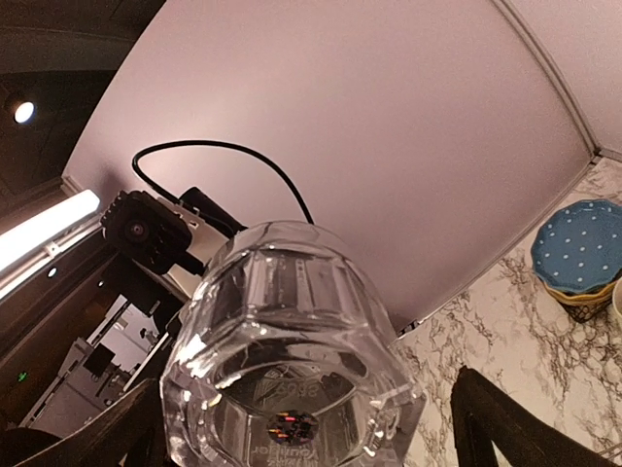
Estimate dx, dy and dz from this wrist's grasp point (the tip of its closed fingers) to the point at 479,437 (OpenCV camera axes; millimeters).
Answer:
(50, 10, -16)

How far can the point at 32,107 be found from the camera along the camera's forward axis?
191.5cm

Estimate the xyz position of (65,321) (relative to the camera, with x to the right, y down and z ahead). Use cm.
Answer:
(-380.0, 144.5, 429.5)

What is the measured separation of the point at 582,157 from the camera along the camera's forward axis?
0.622 meters

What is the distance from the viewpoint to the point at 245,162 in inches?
28.04

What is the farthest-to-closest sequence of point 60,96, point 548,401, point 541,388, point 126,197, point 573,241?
point 60,96, point 573,241, point 541,388, point 548,401, point 126,197

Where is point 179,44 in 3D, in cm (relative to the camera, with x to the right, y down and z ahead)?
(-26.9, -40.4, 61.6)

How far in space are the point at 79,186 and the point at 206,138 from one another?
0.407m

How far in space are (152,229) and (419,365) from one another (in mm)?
631

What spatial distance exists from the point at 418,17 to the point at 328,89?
25.0cm

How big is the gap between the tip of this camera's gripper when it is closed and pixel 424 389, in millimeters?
596

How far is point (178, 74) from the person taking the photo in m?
0.642

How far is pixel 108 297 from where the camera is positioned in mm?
4811

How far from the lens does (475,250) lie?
2.438ft

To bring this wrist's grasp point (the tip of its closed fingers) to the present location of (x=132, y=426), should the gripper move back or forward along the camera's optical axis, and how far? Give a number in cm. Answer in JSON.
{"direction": "back", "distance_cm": 2.3}

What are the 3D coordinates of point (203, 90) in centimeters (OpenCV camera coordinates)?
(-21.3, -29.9, 65.4)

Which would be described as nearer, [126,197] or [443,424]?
[126,197]

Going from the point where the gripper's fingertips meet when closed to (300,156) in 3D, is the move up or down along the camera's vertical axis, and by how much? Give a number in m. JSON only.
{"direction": "up", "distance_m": 0.209}

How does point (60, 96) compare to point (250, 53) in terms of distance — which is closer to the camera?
point (250, 53)

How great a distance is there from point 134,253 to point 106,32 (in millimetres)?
3239

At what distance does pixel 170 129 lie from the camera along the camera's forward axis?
69.1cm

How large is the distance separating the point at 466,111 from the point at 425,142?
11.9cm

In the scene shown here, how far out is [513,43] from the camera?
55.8 cm

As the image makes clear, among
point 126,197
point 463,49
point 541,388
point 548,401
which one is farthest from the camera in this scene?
point 463,49

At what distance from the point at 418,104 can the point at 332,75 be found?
0.187m

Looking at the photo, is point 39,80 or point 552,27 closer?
point 552,27

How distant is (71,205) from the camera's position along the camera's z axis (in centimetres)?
60.5
